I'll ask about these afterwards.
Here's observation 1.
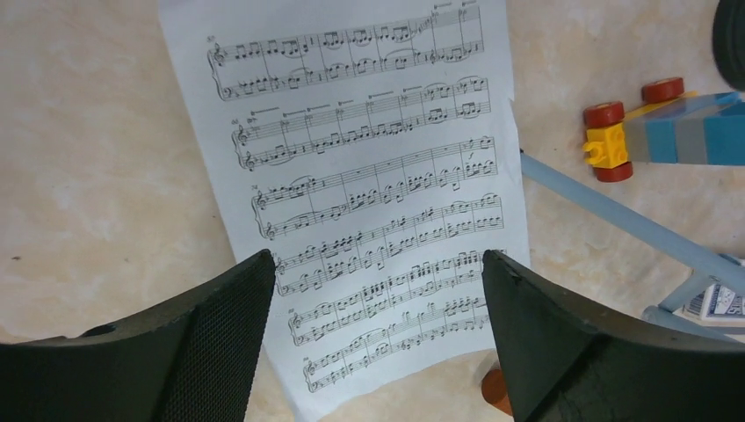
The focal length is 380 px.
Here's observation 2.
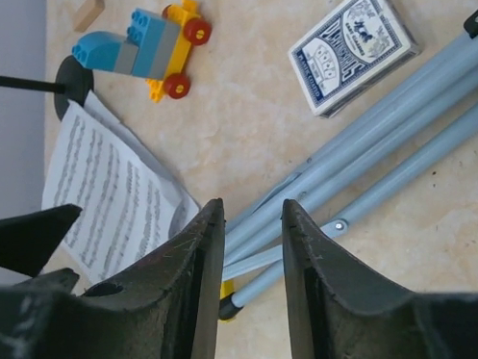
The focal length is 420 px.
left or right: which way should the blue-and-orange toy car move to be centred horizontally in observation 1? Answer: left
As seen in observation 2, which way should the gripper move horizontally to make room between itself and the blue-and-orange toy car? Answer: right
